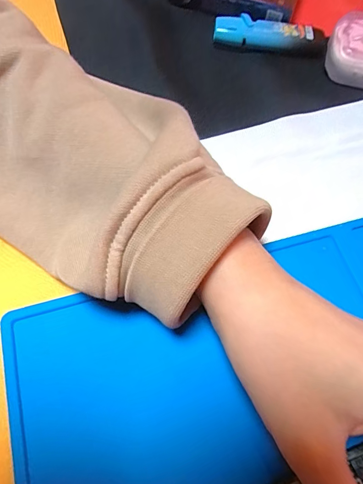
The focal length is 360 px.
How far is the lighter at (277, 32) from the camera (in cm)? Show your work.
Edges: (213, 27), (326, 43)
Real size ≈ 8.6 cm
Apparent size = √((326 - 213)² + (43 - 27)²) = 114 px
Distance from the camera = focal length × real size / apparent size = 360 × 8.6 / 114 = 27.2 cm
